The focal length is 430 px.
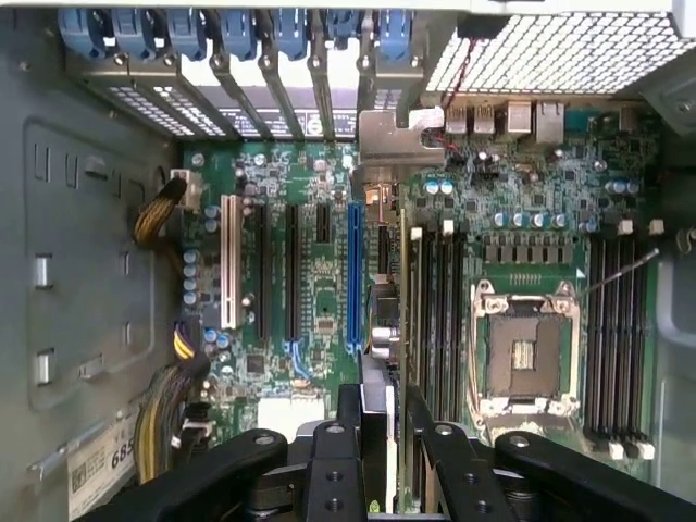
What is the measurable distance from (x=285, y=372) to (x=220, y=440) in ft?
0.216

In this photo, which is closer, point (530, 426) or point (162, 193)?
point (162, 193)

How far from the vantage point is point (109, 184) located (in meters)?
0.213

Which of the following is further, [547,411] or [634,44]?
[547,411]

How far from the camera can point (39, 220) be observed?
0.167m

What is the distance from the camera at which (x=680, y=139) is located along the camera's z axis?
26.4cm

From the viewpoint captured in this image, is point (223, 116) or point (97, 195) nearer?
point (97, 195)

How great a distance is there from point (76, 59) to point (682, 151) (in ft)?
1.089

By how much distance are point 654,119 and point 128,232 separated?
0.339m

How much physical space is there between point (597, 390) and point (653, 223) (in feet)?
0.383

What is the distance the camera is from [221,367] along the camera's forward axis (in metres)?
0.291

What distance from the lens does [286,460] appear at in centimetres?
10.1

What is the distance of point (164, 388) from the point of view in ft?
0.697

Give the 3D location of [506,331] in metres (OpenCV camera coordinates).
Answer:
(0.107, 0.044, 0.287)

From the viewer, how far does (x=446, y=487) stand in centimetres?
8.0

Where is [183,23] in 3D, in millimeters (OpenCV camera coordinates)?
(-62, -91, 159)

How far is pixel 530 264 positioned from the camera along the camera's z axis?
0.287 meters
